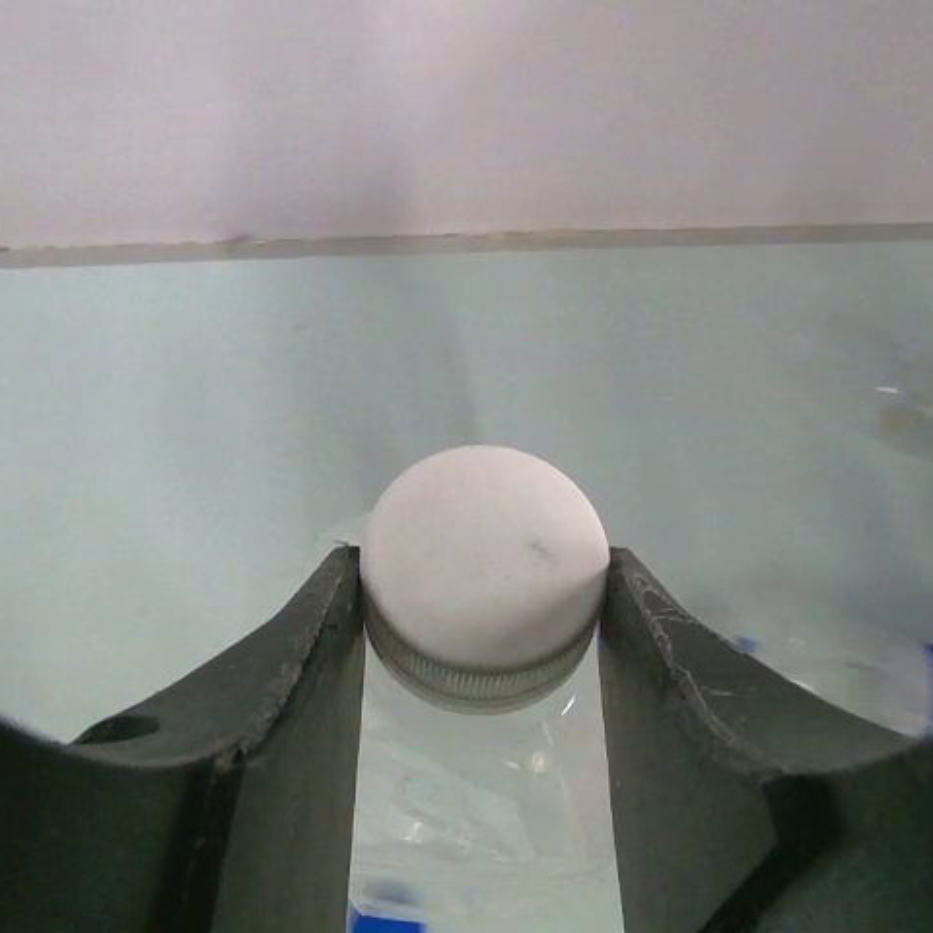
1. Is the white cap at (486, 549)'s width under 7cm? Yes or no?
yes
